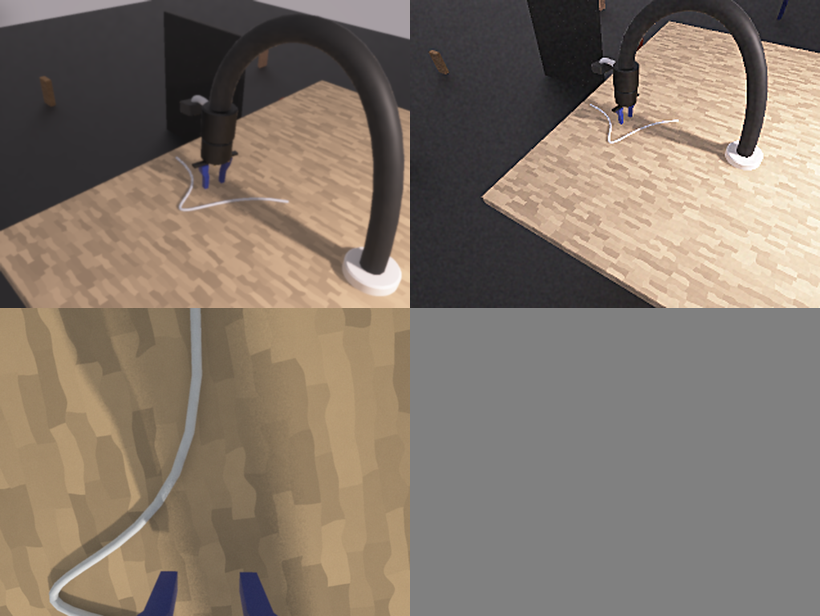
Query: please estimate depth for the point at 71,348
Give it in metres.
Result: 0.138 metres.
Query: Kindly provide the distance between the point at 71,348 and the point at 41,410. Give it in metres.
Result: 0.036 metres.
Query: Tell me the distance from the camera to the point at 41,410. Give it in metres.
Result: 0.144 metres.
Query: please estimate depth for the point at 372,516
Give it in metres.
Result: 0.144 metres.
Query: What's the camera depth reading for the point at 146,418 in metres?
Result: 0.141 metres.
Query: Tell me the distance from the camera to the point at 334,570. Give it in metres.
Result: 0.150 metres.
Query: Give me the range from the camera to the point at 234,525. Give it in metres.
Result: 0.149 metres.
